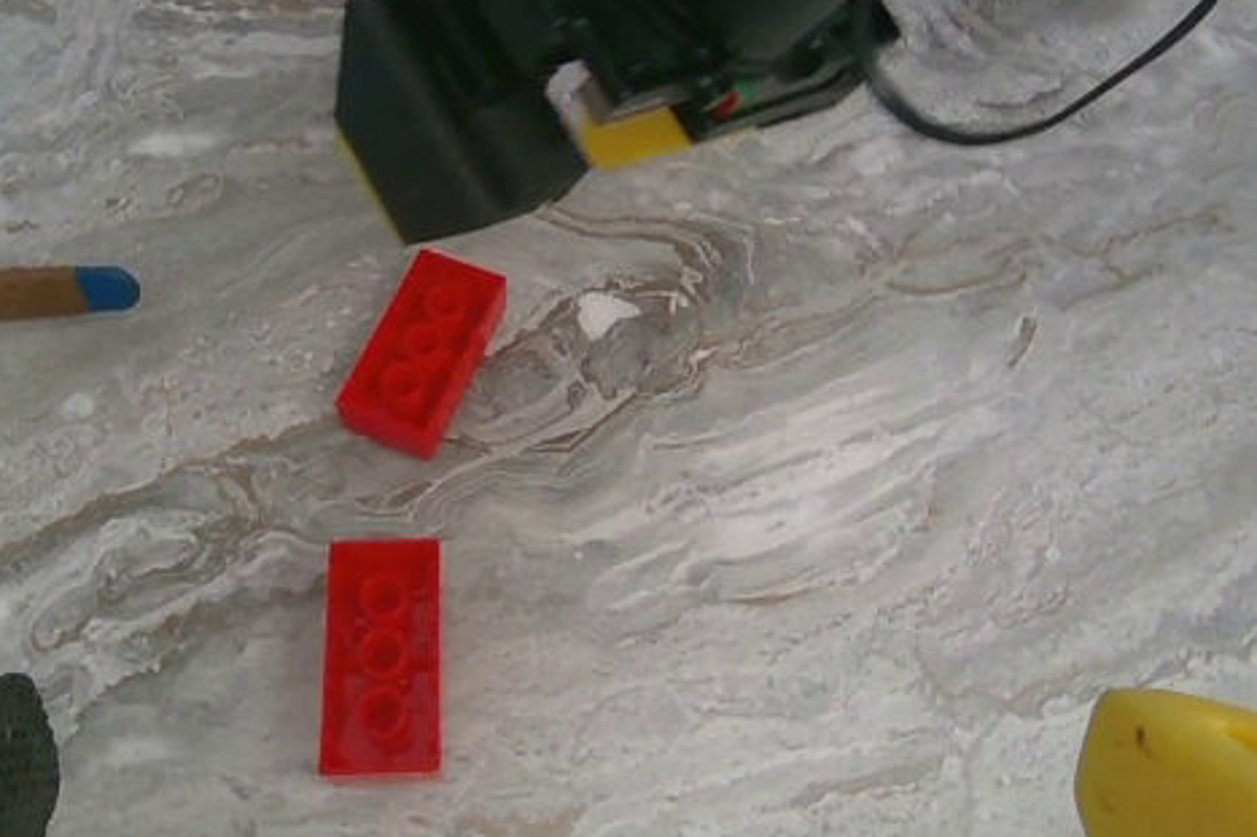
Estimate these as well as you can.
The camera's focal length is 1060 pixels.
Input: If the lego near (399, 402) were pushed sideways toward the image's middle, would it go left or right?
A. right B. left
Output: A
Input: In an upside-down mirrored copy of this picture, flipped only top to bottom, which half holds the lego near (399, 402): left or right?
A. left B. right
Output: A
